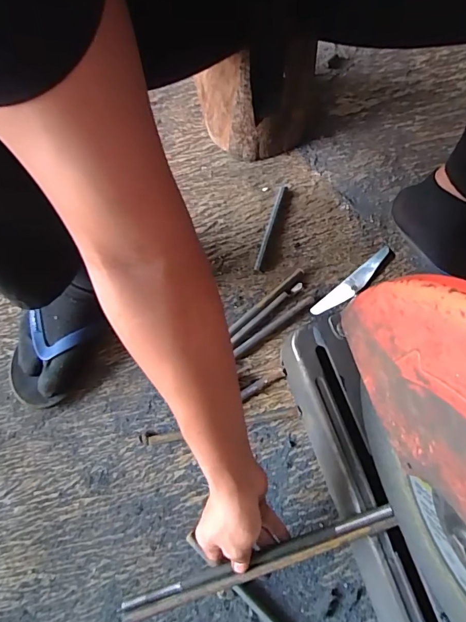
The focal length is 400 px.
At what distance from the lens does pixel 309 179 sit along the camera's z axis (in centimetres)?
64.6

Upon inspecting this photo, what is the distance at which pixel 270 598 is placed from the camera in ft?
1.537

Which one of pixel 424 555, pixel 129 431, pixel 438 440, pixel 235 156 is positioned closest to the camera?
pixel 438 440

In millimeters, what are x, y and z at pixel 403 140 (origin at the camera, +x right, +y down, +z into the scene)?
(289, -290, 672)

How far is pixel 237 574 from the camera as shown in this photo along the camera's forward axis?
40.9 cm

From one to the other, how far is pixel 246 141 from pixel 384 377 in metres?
0.466

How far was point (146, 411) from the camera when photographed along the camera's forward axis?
527 mm

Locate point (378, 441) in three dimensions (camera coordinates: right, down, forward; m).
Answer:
(0.149, 0.134, 0.404)

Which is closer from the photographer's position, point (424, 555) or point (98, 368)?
point (424, 555)

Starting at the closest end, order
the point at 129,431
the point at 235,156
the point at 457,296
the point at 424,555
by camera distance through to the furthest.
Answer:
the point at 457,296 < the point at 424,555 < the point at 129,431 < the point at 235,156

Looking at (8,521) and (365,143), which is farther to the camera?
(365,143)

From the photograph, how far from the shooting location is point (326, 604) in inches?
18.24

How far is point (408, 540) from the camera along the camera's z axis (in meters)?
0.402

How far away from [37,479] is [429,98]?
0.856m

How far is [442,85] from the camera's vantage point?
70.9 cm

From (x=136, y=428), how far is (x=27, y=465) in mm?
142

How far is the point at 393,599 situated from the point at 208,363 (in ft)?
1.086

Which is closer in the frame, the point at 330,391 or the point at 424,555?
the point at 424,555

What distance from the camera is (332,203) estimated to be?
2.082 feet

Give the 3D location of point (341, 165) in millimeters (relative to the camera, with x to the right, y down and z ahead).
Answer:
(180, -240, 656)

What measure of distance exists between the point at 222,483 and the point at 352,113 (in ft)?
2.095

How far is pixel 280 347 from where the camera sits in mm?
559

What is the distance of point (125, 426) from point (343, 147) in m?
0.557
